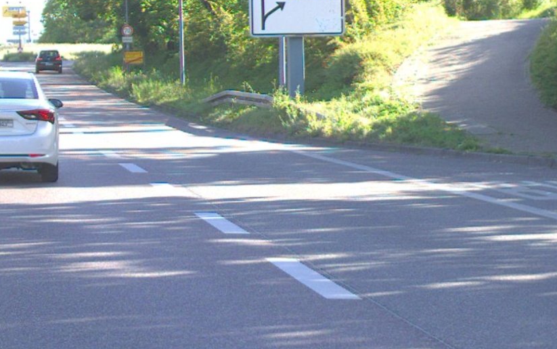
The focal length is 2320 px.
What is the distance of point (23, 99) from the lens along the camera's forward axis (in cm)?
2925

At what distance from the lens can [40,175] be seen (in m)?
30.0

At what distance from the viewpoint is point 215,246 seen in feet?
63.0

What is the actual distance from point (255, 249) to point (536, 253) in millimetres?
2270

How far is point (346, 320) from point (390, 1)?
5334 cm

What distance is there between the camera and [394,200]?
2556 centimetres

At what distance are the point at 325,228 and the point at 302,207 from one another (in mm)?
3076

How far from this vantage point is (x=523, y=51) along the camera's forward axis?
5396 centimetres

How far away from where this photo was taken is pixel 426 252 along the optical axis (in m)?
18.9

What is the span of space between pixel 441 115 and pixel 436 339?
31.2 meters

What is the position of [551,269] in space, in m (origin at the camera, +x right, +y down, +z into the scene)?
(2.03, 0.70, 17.36)

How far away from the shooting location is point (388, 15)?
213ft

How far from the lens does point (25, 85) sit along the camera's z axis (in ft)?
96.2

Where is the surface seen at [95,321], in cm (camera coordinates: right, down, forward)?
(-106, 85, 1351)

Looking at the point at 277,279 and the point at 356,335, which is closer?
the point at 356,335

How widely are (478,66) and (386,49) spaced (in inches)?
88.1

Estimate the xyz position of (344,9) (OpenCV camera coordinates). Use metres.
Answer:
(1.66, -4.11, 58.26)

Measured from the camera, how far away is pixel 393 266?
57.1 ft

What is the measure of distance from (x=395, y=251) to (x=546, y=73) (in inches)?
1271
